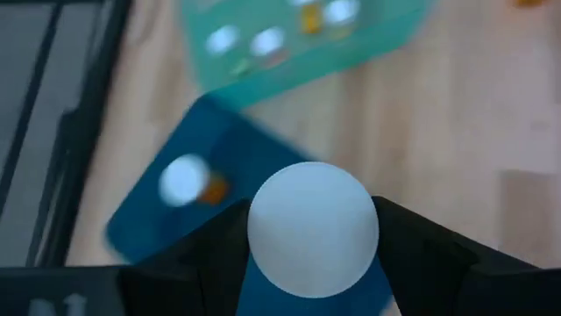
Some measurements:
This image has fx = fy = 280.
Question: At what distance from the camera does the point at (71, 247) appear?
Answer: 36.6cm.

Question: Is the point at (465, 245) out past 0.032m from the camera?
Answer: Yes.

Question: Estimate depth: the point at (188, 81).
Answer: 38.3cm.

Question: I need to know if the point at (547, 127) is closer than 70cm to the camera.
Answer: Yes.

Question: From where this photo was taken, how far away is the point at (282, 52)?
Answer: 36.2cm.

